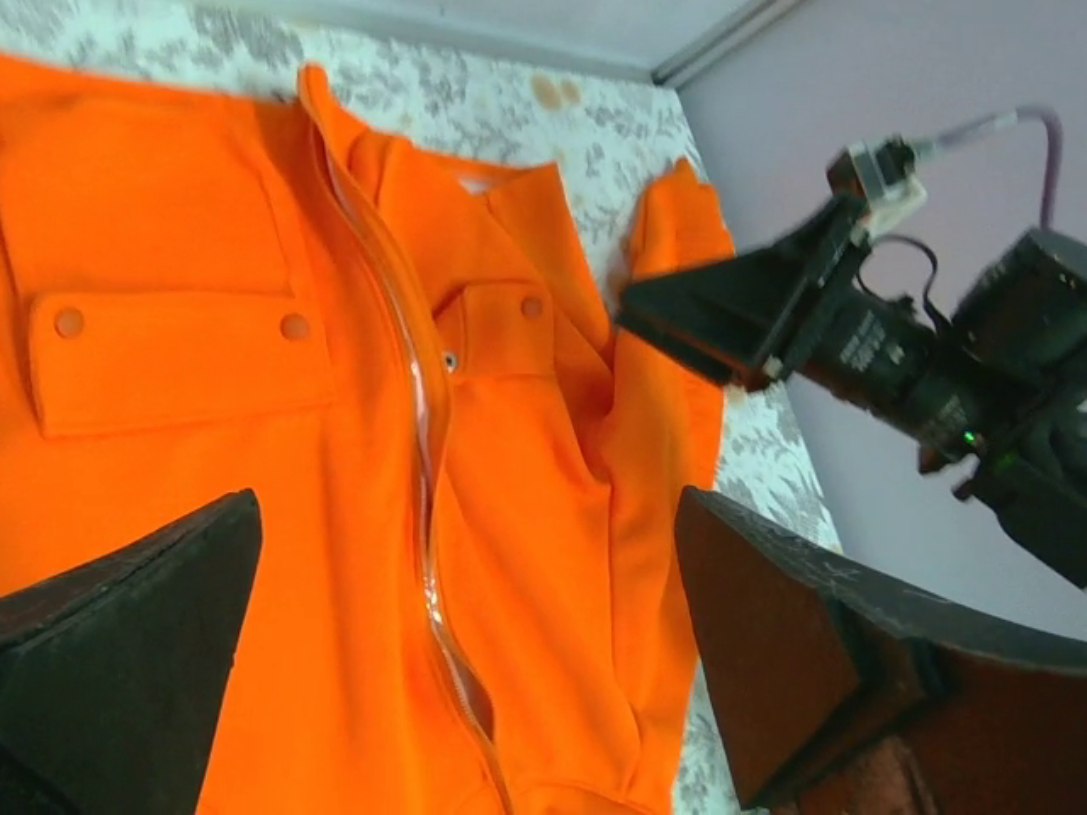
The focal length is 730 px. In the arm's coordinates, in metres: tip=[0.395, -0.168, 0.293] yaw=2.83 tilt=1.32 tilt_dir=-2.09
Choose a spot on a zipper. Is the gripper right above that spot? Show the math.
Zipper: pixel (457, 669)
Spot straight below the gripper: (122, 613)
Offset right in the image: about 0.196 m
Offset up in the image: about -0.020 m
Image right, in the arm's axes = (cos(yaw), sin(yaw)) = (cos(2.83), sin(2.83)) = (-0.952, 0.307)
Image up, in the arm's axes = (-sin(yaw), cos(yaw)) = (-0.307, -0.952)
Move = offset right * image right + offset up * image up = 0.196 * (-0.952, 0.307) + (-0.020) * (-0.307, -0.952) = (-0.180, 0.079) m
New position = tip + move = (0.395, -0.168) + (-0.180, 0.079) = (0.215, -0.089) m
Distance to move = sqrt((-0.180)^2 + 0.079^2) = 0.197 m
Lined up (within 0.02 m)? 0.197 >= 0.02, so no
